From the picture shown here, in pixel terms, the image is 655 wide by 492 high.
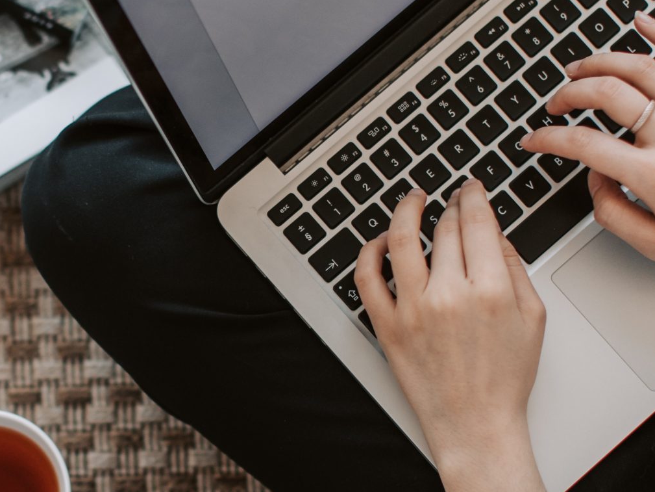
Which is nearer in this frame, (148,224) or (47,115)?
(148,224)

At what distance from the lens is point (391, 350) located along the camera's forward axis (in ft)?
1.92

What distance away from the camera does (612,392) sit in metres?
0.61

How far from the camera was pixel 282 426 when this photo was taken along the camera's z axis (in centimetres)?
63

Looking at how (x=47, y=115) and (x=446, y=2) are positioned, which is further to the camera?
(x=47, y=115)

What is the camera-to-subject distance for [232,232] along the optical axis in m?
0.59

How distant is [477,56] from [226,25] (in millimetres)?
162

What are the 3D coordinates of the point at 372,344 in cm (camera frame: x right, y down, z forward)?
(2, 5, 60)

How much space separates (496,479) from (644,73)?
233 mm

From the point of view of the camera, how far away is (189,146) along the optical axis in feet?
1.76

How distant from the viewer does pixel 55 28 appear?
2.44 ft

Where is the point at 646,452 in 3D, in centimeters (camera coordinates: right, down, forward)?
(18, 12, 64)

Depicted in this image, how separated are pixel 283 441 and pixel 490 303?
153 mm

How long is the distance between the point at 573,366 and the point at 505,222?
3.4 inches

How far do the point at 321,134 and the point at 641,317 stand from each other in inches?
8.0

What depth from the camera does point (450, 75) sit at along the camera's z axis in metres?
0.61

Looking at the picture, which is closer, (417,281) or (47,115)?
(417,281)

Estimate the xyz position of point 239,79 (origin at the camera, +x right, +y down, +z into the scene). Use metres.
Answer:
(-0.05, -0.08, 0.55)

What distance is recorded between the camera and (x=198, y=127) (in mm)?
540

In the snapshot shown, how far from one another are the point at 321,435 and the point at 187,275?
0.12m

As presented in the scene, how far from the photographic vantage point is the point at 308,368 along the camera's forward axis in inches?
24.5
